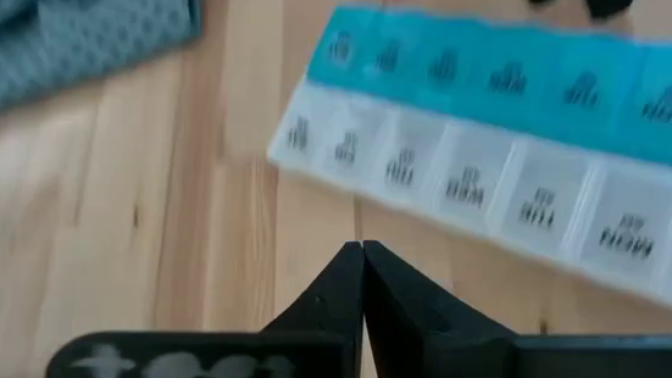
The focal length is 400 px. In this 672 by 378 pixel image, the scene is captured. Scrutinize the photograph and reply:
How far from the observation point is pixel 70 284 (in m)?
0.251

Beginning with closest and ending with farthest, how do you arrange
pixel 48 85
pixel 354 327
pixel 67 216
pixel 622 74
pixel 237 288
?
1. pixel 354 327
2. pixel 622 74
3. pixel 237 288
4. pixel 67 216
5. pixel 48 85

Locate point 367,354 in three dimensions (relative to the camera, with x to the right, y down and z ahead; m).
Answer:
(0.014, 0.073, 0.175)

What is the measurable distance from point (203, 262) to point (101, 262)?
0.260 feet

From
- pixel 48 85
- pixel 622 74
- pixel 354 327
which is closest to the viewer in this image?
pixel 354 327

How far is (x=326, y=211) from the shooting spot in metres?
0.203

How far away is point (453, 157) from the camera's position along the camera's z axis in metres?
0.160

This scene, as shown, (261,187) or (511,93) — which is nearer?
(511,93)

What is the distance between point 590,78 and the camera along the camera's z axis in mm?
149

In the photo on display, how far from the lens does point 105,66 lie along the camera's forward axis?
0.296 metres

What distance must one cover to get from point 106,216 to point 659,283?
0.287 m

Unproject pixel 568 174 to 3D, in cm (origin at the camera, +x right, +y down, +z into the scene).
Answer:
(8.4, -0.5, 14.3)

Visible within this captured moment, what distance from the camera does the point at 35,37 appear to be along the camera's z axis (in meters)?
0.318

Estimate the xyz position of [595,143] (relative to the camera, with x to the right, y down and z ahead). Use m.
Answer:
(0.093, -0.016, 0.143)

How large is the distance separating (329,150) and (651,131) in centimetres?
12.0

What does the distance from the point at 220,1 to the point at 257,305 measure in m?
0.216

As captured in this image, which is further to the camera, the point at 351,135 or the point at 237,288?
the point at 237,288

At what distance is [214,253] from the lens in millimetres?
220

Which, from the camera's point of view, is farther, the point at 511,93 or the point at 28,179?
the point at 28,179

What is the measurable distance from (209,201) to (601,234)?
19.2cm

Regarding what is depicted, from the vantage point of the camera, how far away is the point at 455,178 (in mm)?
158

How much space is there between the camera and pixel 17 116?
0.333 meters

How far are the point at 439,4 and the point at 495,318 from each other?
16.4 cm
